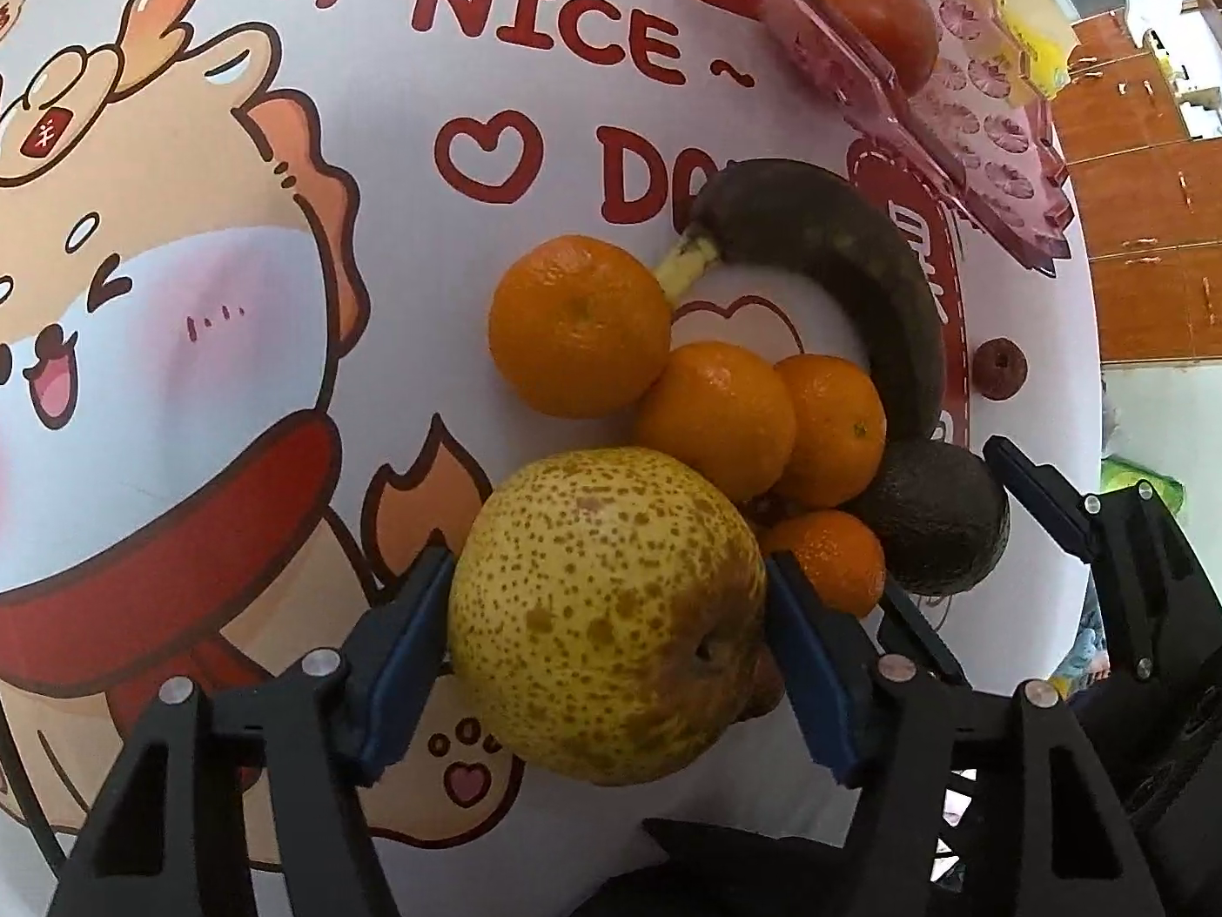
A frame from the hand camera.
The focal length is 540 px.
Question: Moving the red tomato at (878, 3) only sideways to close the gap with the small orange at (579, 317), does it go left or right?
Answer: left

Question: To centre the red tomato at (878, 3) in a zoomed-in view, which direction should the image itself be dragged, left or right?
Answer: left

